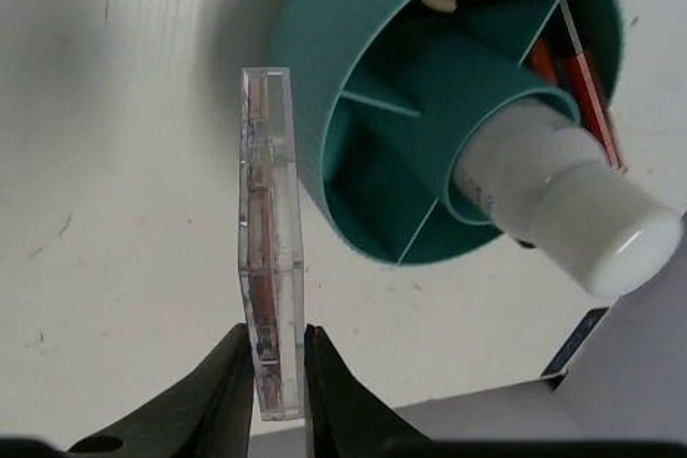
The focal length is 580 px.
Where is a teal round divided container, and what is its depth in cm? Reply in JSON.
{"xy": [397, 87], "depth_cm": 24.2}
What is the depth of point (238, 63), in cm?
28.6
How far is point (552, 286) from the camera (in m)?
0.55
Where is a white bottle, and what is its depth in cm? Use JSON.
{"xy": [530, 168], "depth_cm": 19.3}
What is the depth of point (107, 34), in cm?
25.3
